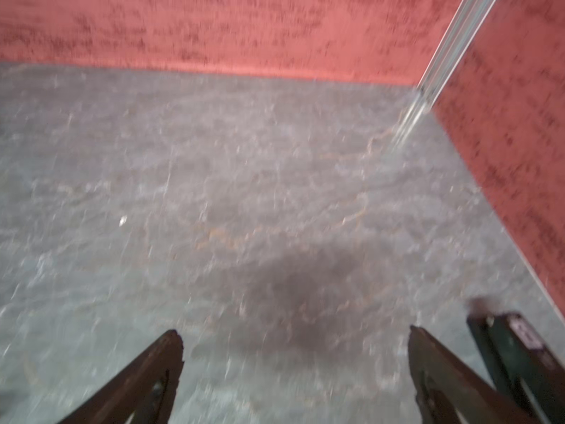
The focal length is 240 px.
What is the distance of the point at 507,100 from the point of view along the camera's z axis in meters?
0.34

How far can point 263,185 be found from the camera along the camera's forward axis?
29.4 centimetres

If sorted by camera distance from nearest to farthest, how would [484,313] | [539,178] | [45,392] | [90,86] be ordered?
[45,392] → [484,313] → [539,178] → [90,86]

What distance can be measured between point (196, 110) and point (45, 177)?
0.19 m

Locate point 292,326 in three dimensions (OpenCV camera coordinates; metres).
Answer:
(0.010, 0.094, 0.213)

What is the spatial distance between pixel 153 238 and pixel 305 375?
0.613ft

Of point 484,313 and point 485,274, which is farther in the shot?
point 485,274

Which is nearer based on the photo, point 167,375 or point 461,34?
point 167,375

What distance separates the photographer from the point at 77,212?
0.838ft

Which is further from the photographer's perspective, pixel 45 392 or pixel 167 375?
pixel 45 392

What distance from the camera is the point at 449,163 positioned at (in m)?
0.34

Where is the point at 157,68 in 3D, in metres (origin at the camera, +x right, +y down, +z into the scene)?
(-0.226, -0.242, 0.435)

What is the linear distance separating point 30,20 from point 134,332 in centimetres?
48.4

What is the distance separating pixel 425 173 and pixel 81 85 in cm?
52.4

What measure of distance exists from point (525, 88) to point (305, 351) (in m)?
0.43

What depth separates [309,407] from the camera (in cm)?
18.4

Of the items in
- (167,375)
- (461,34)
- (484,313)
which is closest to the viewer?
(167,375)

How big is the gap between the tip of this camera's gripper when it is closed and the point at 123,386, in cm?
5.6

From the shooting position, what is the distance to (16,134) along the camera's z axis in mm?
305

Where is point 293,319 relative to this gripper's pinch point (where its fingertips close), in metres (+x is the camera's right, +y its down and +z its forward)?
(0.006, 0.041, 0.119)

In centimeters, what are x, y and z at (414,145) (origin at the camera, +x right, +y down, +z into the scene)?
(20.3, -9.6, 35.8)

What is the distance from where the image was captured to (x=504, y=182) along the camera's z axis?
34.8 centimetres

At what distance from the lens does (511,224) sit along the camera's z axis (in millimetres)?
340

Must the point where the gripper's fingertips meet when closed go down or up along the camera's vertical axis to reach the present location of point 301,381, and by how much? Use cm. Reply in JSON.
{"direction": "down", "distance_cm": 7.7}

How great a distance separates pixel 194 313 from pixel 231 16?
0.41m

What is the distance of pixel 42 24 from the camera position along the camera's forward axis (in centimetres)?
37.7

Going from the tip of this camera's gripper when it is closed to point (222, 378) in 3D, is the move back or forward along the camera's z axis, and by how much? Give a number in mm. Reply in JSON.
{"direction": "forward", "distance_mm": 94}
